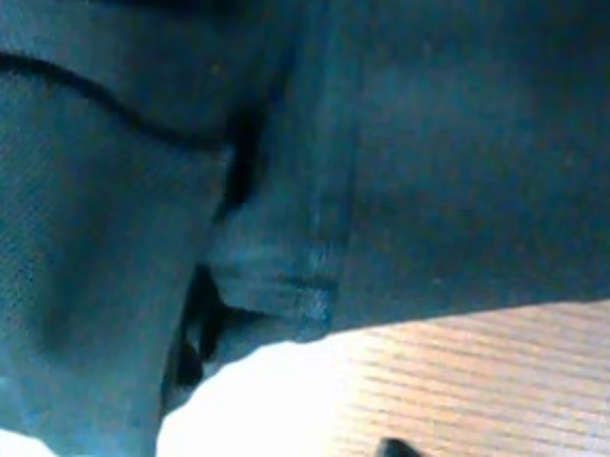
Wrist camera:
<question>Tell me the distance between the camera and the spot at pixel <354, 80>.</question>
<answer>5.1 in</answer>
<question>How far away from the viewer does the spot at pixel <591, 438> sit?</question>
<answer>8.0 in</answer>
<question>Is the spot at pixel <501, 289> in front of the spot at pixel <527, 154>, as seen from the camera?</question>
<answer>nope</answer>
